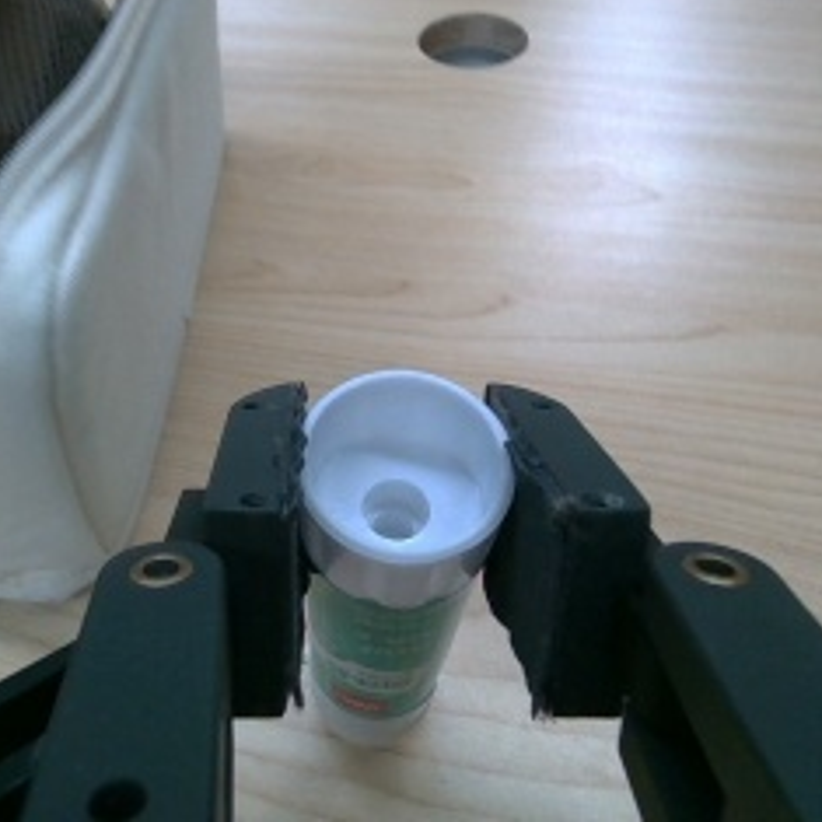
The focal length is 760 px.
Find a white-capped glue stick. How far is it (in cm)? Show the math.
Location: (407, 473)
Edges: (313, 557), (484, 557)
Apparent span = 484 - 313 = 171 px
True span ≈ 2.0 cm
Distance = focal length · true span / apparent span = 760 · 2.0 / 171 = 8.9 cm
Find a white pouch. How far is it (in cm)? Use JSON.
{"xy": [15, 414], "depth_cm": 13.7}
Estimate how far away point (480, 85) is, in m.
0.324
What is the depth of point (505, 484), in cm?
8.7
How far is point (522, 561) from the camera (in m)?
0.083
